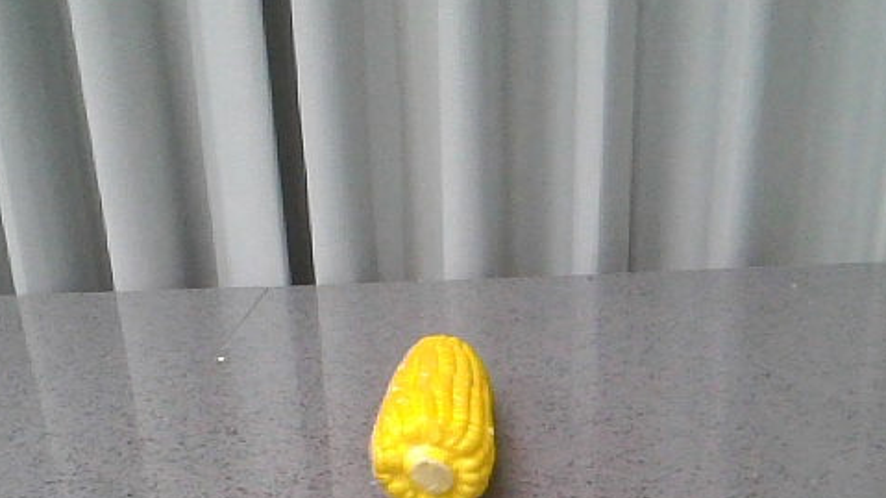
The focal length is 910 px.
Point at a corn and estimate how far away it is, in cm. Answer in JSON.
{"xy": [437, 426], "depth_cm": 35.4}
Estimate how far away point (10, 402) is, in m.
0.527
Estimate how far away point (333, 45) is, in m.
0.719
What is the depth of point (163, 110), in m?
0.763
